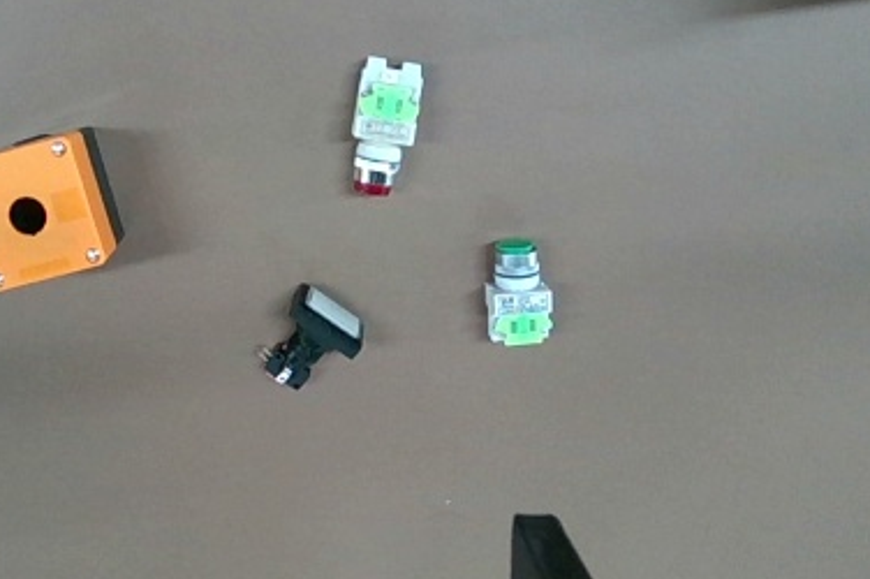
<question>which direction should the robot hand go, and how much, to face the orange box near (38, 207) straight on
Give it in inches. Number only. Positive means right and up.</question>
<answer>[-5.8, 1.1]</answer>
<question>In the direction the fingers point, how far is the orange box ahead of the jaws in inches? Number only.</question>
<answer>14.0</answer>
